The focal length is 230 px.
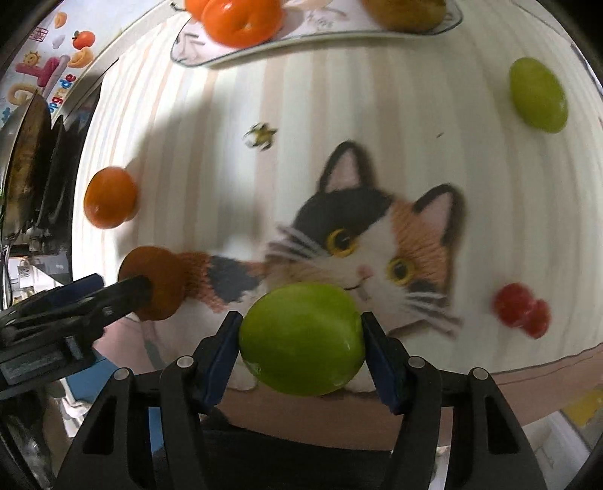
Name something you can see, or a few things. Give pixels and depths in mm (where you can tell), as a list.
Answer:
- small bee (260, 135): 147 mm
- pink border band (545, 369)
- striped cream tablecloth (301, 112): 138 mm
- calico cat (377, 241): 130 mm

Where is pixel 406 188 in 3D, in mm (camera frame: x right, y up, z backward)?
(63, 40, -124)

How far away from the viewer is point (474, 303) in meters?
0.114

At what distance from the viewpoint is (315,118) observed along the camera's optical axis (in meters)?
0.136

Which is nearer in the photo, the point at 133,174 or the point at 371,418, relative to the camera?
the point at 371,418

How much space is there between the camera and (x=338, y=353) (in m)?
0.087

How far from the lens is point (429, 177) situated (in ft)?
0.391

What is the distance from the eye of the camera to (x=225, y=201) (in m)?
0.156

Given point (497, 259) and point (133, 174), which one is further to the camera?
point (133, 174)

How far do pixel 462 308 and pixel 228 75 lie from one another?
0.833 ft

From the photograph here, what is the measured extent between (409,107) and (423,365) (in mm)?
148

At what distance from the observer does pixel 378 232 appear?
130 mm

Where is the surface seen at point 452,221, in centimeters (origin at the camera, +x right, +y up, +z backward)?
(9.1, 2.1, -11.7)

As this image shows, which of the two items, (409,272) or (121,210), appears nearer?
(409,272)

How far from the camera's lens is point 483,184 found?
0.108 meters

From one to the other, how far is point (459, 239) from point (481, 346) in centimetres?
7.6

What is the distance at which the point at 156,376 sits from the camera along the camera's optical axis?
2.52 inches

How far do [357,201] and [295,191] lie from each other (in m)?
0.039
